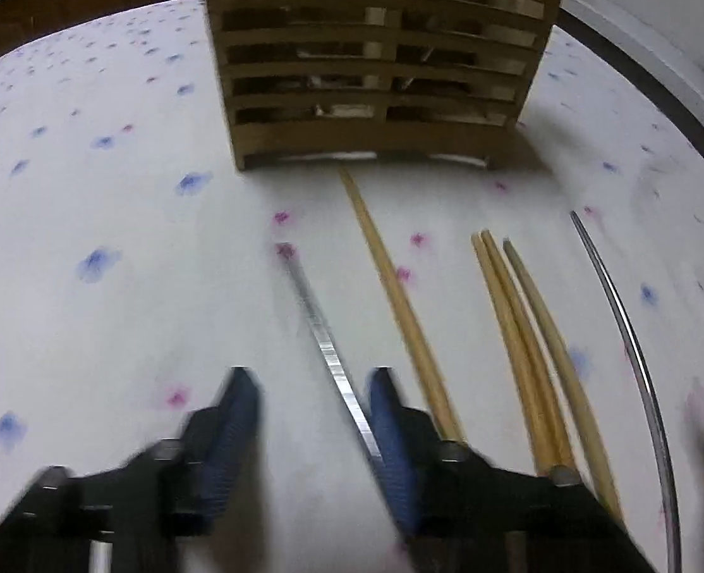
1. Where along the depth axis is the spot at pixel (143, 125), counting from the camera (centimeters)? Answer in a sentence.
Along the camera's viewing axis, the spot at pixel (143, 125) is 19.0 cm out.
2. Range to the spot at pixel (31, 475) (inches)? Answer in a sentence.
Measured from the camera, the spot at pixel (31, 475) is 3.5 in away.
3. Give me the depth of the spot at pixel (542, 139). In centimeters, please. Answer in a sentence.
The range from the camera to the spot at pixel (542, 139) is 21.8 cm.
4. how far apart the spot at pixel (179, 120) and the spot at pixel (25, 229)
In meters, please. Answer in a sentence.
From the spot at pixel (179, 120) to the spot at pixel (25, 229) it is 0.106 m.
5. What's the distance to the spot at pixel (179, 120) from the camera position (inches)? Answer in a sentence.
In camera coordinates, the spot at pixel (179, 120) has a depth of 7.6 in.
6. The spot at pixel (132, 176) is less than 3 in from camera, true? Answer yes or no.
no
